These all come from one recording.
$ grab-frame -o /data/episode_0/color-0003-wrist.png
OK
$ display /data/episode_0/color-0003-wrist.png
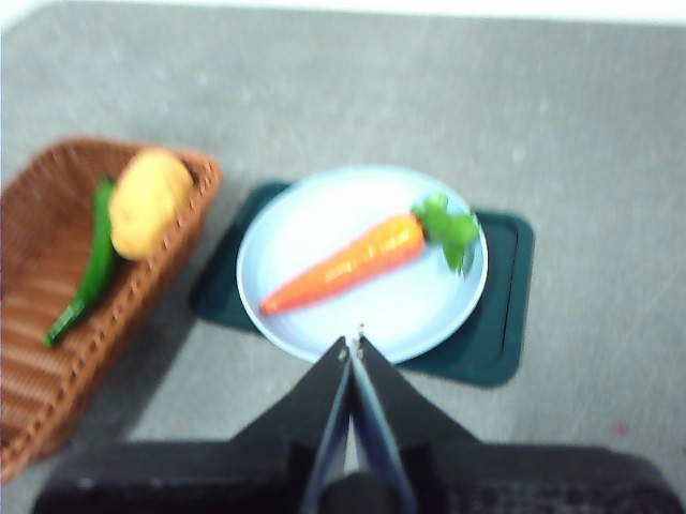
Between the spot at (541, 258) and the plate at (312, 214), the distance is 20.1 cm.
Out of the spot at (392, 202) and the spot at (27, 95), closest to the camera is the spot at (392, 202).
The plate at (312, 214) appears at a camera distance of 43.8 cm.
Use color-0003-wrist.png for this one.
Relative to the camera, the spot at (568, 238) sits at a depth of 41.4 cm.
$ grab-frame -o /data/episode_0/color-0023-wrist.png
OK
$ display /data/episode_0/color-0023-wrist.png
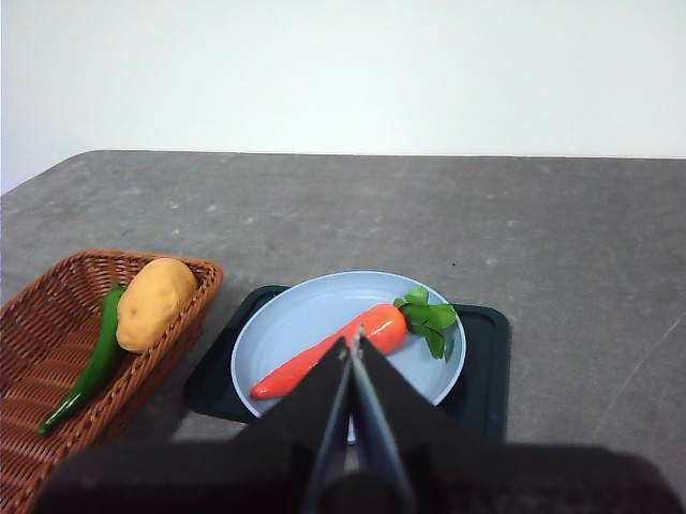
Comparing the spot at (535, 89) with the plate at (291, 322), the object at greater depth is the spot at (535, 89).
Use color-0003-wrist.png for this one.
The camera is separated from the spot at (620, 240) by 40.8 cm.
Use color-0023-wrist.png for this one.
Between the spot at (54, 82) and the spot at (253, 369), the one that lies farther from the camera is the spot at (54, 82).
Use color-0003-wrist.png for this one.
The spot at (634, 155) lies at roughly 46.9 cm from the camera.
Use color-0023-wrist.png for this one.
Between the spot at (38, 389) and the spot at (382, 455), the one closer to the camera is the spot at (382, 455).
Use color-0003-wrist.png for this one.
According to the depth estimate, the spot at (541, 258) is 40.4 cm from the camera.
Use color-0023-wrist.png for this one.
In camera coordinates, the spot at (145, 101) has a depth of 88.5 cm.
